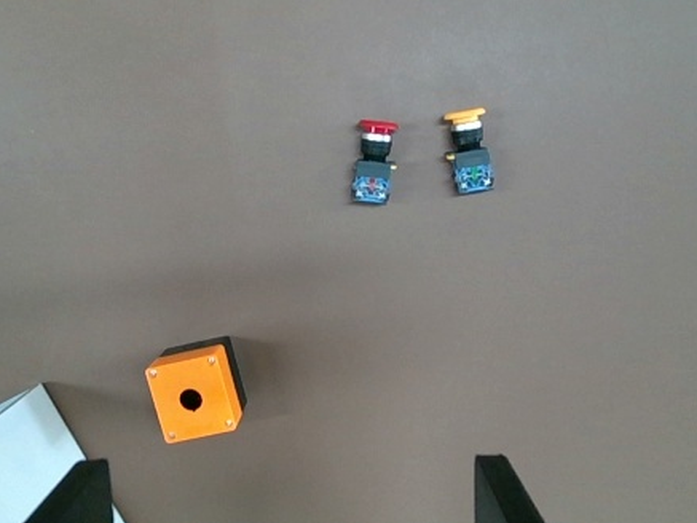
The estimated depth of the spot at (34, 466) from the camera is 58 centimeters.
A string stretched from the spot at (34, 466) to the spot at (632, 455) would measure 60 centimeters.
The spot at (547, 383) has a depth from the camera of 64 centimeters.
